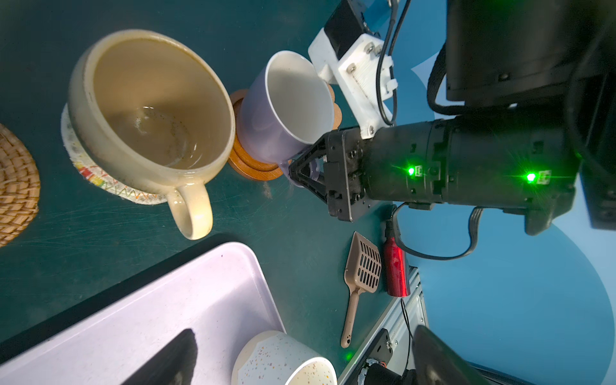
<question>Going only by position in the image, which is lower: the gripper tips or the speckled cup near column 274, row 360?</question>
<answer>the speckled cup near column 274, row 360</answer>
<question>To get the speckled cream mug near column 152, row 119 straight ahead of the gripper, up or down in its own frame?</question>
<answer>up</answer>
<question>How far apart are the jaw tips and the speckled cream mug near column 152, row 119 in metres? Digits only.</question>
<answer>0.229</answer>
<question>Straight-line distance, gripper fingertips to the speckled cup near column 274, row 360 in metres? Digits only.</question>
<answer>0.160</answer>
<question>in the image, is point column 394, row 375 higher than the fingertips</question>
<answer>no</answer>
